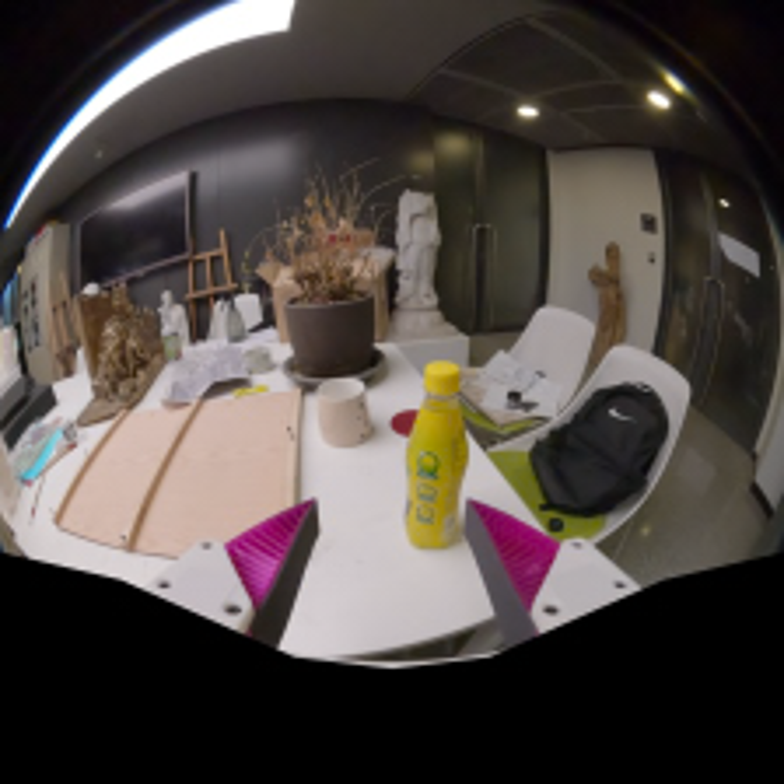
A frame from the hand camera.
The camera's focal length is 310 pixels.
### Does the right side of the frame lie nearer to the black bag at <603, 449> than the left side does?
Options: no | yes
yes

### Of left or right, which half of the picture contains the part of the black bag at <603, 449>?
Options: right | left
right

